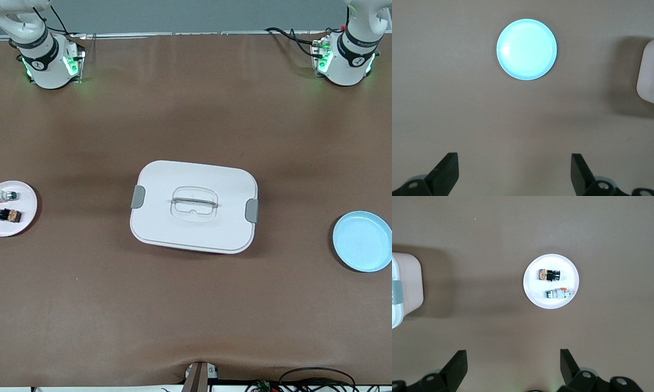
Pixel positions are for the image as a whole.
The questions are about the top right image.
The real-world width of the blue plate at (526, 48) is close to 0.183 metres.
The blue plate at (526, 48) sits 0.602 metres from the camera.
